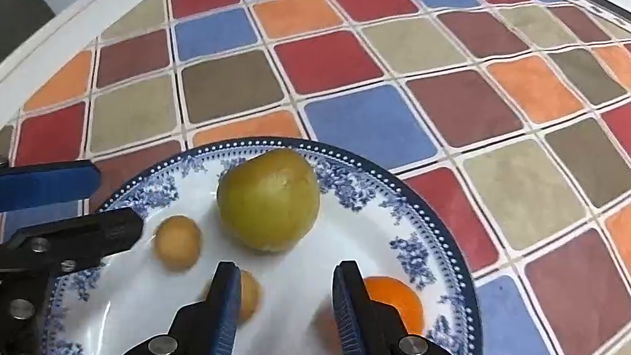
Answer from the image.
Placing cropped thumbnails of the orange at pixel [386, 290] and the green-yellow round fruit at pixel [268, 197] side by side in their original left-to-right order, which would be at the left end, the green-yellow round fruit at pixel [268, 197] or the orange at pixel [386, 290]? Return JSON. Answer: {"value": "the green-yellow round fruit"}
Suppose a toss meant for the orange at pixel [386, 290] hit the green-yellow round fruit at pixel [268, 197] instead. Did it go wide to the left or right of the target, as seen by the camera? Return JSON. Answer: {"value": "left"}
